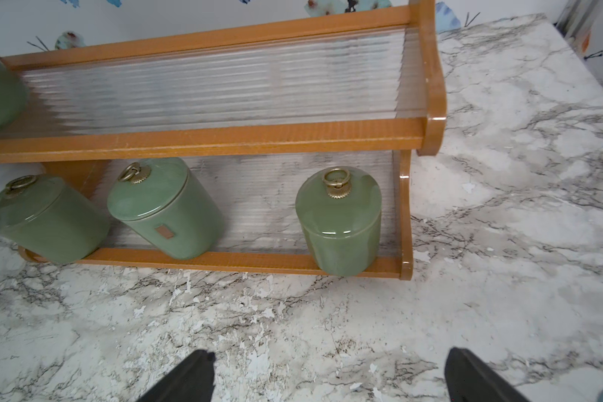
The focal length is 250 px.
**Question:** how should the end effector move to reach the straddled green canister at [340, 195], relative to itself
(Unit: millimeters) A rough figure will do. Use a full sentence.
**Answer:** In the end effector's own frame, reaching the straddled green canister at [340, 195] takes a move of 8 mm to the right, 14 mm up and 132 mm forward.

